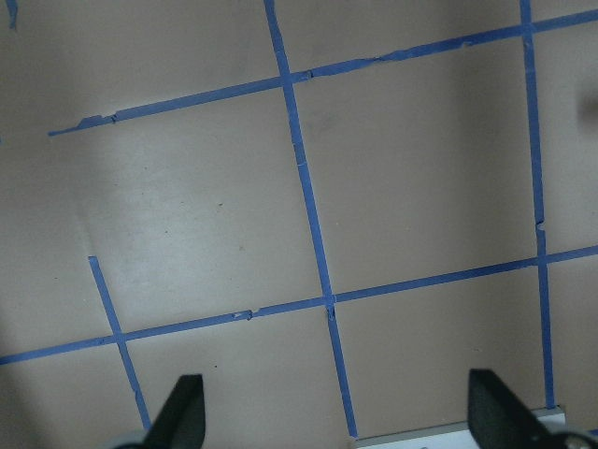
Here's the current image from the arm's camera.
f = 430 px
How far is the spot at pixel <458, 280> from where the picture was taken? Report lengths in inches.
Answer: I'd estimate 19.1 inches.
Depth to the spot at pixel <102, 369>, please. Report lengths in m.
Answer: About 0.516 metres.
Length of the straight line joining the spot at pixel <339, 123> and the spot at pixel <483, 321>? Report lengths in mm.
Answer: 279 millimetres
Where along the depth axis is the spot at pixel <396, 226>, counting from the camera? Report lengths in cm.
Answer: Maybe 47.0 centimetres.
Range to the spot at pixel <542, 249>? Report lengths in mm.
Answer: Approximately 475 millimetres.
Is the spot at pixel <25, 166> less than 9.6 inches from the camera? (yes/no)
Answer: No.
